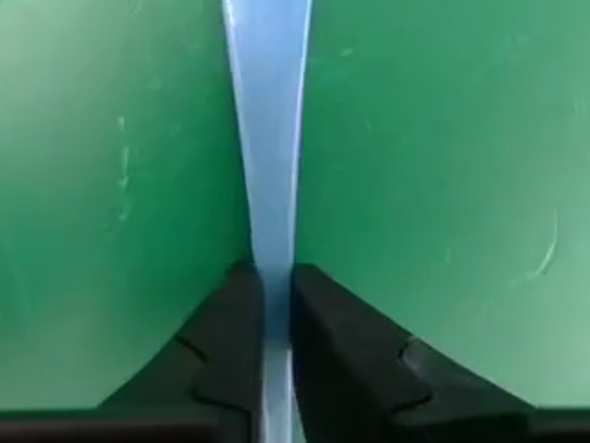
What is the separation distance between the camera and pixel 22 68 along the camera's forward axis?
0.095 metres

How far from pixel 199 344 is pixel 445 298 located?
6.6 cm

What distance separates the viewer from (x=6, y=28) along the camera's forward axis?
3.67 inches

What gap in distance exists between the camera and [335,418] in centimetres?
7.8

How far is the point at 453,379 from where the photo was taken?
0.221 ft

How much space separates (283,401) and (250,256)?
2.8 cm

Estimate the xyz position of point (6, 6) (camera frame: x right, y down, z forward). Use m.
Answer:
(-0.048, -0.036, 0.092)

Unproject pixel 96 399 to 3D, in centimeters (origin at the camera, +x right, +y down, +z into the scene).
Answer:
(-3.9, 3.5, 11.4)

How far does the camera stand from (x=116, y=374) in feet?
0.369

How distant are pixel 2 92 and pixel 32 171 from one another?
1.4cm

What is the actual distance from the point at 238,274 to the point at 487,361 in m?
0.059

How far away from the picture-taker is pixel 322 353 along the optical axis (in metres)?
0.082

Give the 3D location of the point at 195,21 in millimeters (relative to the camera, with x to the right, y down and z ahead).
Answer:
(-17, -34, 99)

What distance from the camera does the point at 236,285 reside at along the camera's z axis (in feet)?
0.308

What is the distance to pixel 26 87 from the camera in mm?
96

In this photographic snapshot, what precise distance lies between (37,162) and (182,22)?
0.116 feet

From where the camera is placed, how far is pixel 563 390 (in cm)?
13.3

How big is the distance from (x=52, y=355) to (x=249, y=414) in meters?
0.064
